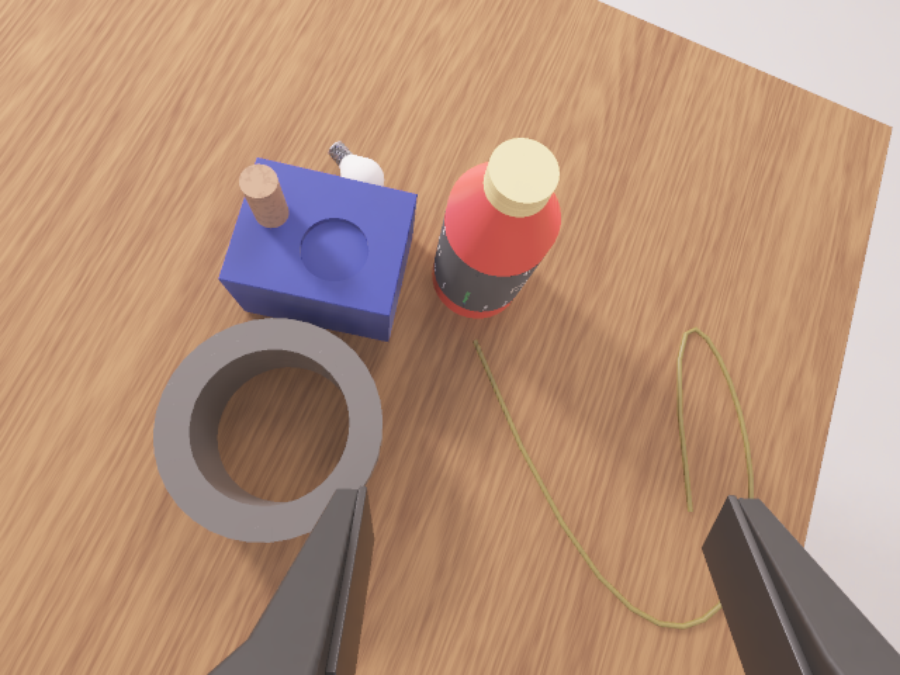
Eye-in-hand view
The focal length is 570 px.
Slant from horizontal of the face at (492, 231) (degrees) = 60
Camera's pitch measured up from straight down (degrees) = 15
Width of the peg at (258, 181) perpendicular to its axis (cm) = 1.7
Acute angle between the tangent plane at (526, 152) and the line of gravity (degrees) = 90
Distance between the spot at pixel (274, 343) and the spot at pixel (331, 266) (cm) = 4.9
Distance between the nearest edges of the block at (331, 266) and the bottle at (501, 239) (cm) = 1.6
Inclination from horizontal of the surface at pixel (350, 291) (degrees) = 0
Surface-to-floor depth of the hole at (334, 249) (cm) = 0.4
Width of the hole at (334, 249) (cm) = 3.5
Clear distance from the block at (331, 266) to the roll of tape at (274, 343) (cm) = 1.0
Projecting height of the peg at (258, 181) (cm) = 3.2
